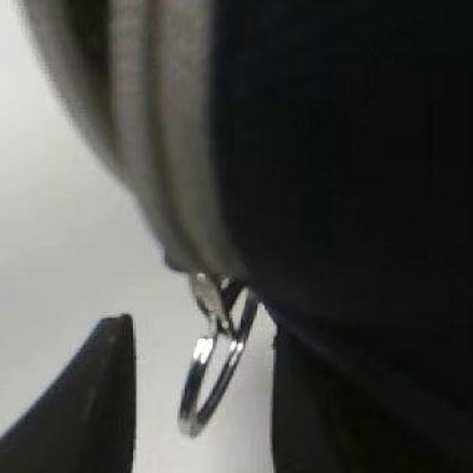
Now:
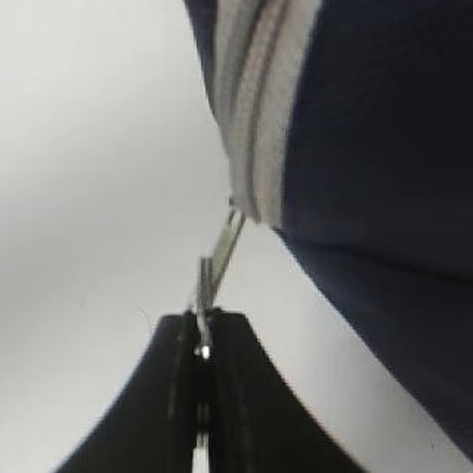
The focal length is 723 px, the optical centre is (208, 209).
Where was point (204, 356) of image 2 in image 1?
on the gripper
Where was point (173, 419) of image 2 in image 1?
on the gripper
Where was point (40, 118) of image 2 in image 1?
out of view
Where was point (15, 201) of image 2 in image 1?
out of view
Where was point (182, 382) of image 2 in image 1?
on the gripper
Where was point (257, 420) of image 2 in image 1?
on the gripper
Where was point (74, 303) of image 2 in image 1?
out of view
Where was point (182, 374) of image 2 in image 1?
on the gripper
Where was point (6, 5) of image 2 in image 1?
out of view
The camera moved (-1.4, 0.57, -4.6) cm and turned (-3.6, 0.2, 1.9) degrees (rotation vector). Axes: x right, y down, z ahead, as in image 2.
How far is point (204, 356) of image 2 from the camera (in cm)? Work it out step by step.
Same point in image 1: it moves with the camera, so can't triangulate
Depth by eye ~ 10.1 cm
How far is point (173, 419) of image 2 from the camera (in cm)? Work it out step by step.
Same point in image 1: it moves with the camera, so can't triangulate
Depth by eye ~ 8.5 cm
